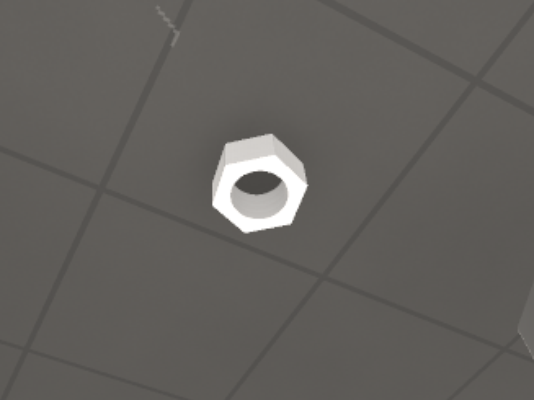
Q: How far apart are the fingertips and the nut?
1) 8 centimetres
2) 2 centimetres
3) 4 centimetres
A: 2
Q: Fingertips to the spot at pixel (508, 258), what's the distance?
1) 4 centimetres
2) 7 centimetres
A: 2
